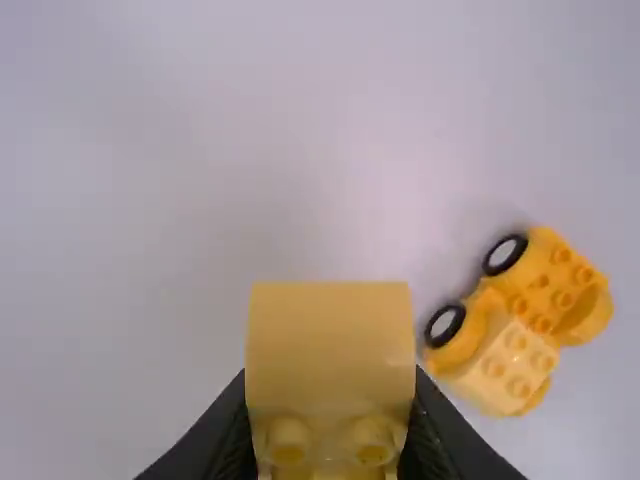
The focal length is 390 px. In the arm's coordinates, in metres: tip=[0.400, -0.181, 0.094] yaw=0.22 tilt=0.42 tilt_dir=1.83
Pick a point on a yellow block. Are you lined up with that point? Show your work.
Yellow block: at (330, 345)
Where the gripper would land: (330, 385)
Gap right in the picture ≈ 0.000 m
Gap up in the picture ≈ 0.015 m
Picture right, in the arm's axes = (cos(yaw), sin(yaw)) = (cos(0.22), sin(0.22)) = (0.976, 0.218)
Picture up, in the arm's axes = (-sin(yaw), cos(yaw)) = (-0.218, 0.976)
Move = gap right · picture right + gap up · picture up = 0.000 · (0.976, 0.218) + 0.015 · (-0.218, 0.976) = (-0.003, 0.015) m
Goal = tip + move = (0.400, -0.181) + (-0.003, 0.015) = (0.397, -0.166) m
Length of the move = √((-0.003)² + 0.015²) = 0.015 m
Lined up (within 0.02 m)? 0.015 < 0.02, so yes
